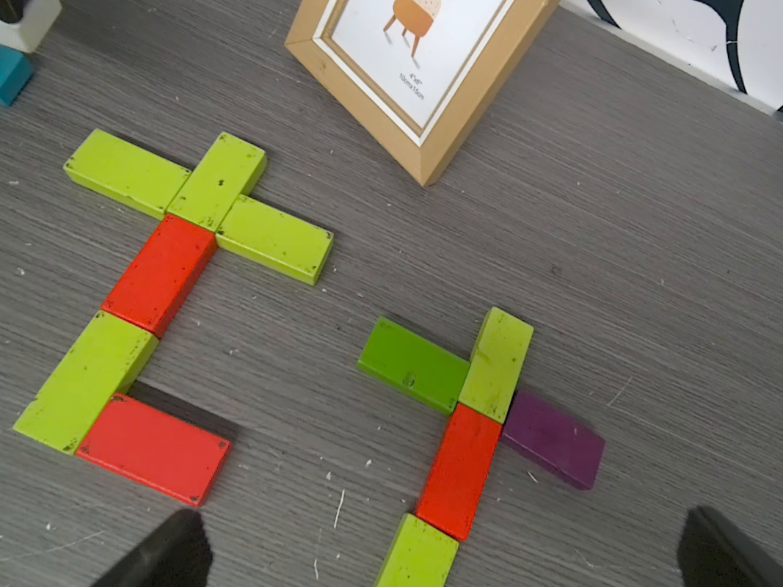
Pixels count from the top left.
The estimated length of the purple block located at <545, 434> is 0.060 metres.
